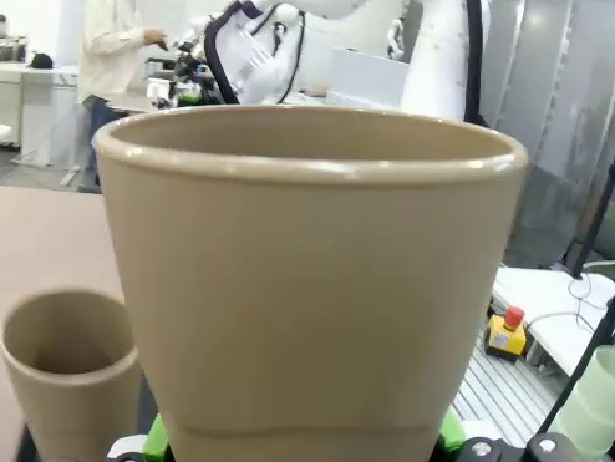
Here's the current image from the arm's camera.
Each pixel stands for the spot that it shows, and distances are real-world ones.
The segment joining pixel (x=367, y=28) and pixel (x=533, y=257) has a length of 245 centimeters.
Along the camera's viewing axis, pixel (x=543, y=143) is 283 centimeters out.
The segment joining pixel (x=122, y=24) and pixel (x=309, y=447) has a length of 238 centimeters.
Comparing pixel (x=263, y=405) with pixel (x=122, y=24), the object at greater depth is pixel (x=122, y=24).
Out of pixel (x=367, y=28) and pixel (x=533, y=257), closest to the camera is pixel (x=533, y=257).
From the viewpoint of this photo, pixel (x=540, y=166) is 285 centimeters away.
